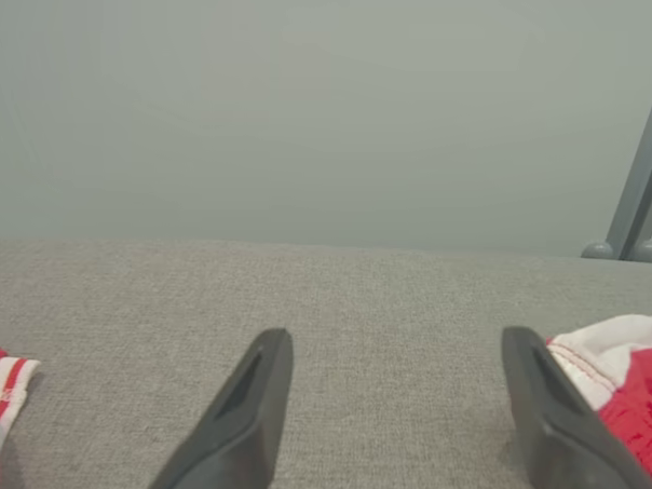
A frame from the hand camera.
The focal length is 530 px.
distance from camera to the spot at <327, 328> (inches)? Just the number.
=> 10.1
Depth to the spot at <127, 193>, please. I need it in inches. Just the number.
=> 25.3
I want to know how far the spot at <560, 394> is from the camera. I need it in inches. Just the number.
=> 3.1
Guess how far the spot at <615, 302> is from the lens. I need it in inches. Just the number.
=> 11.3
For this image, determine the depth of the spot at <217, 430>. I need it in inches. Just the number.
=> 3.1
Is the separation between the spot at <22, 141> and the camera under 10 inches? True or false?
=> false
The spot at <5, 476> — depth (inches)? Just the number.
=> 7.2
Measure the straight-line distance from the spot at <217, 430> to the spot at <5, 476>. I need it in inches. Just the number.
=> 5.7
